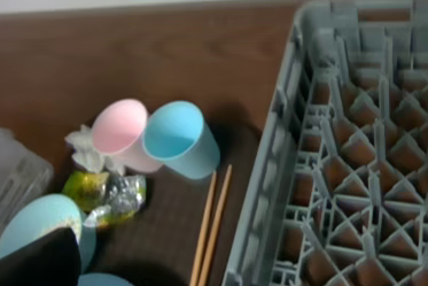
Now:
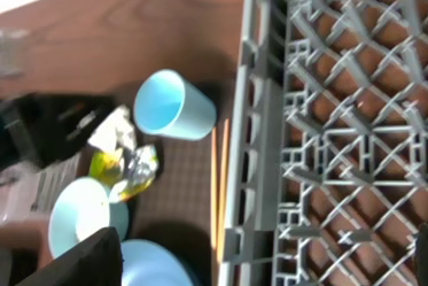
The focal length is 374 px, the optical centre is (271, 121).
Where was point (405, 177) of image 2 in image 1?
[413, 255]
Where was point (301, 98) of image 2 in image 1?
[314, 158]
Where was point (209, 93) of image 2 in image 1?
[217, 136]
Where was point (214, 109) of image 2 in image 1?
[219, 153]
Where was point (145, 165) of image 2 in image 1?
[130, 196]
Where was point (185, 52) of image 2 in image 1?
[199, 93]
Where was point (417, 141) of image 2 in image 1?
[426, 222]
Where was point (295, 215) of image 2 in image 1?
[290, 276]
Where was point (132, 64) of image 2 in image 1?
[139, 93]
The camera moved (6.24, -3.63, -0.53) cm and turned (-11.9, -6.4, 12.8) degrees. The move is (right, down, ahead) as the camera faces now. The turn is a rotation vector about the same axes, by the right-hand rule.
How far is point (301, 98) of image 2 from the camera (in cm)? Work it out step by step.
Match in image 1: (314, 158)
Lens distortion: small
Corrected for the turn = (314, 158) rotated by (11.9, 6.4, -12.8) degrees = (356, 65)
Disparity in x = 356 − 301 = 55 px
Pixels from centre = 356 − 271 = 85 px
Depth = (focal length × move right − pixels from centre × move ahead) / disparity = (374 × 6.24 − 85 × (-0.53)) / 55 = (2333.76 − (-45.05)) / 55 = 2378.81 / 55 = 43.3 cm
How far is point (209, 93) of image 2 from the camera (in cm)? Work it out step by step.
Match in image 1: (217, 136)
Lens distortion: small
Corrected for the turn = (217, 136) rotated by (11.9, 6.4, -12.8) degrees = (255, 66)
Disparity in x = 255 − 209 = 46 px
Pixels from centre = 255 − 271 = -16 px
Depth = (focal length × move right − pixels from centre × move ahead) / disparity = (374 × 6.24 − (-16) × (-0.53)) / 46 = (2333.76 − 8.48) / 46 = 2325.28 / 46 = 50.5 cm
